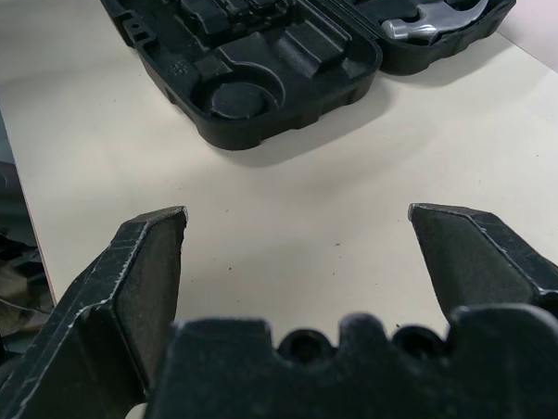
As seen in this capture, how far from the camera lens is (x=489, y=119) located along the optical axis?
0.822 ft

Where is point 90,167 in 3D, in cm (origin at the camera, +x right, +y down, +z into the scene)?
(-11.0, -2.5, 21.2)

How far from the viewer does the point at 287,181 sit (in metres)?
0.215

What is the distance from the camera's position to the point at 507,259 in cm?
6.4

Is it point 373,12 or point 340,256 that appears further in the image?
point 373,12

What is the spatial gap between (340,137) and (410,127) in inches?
1.92

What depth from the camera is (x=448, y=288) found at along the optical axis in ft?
0.280

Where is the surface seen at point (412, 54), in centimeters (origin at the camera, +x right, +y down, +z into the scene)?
(9.6, -11.1, 26.0)

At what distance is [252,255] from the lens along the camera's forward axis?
18.7 centimetres

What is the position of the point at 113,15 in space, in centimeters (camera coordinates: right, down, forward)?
(-11.5, -13.6, 25.2)

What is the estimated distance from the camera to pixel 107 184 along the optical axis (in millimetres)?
206

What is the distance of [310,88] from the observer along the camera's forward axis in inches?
9.37

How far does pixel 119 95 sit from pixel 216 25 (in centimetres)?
8.7

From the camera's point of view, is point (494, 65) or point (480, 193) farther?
point (494, 65)

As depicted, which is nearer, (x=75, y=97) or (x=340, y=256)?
(x=340, y=256)

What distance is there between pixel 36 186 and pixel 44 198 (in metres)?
0.011

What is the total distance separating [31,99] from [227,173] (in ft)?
0.477

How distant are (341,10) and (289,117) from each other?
0.343 feet

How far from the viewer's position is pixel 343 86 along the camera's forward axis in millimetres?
236

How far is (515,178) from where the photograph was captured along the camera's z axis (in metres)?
0.223

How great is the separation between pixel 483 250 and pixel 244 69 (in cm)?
20.6
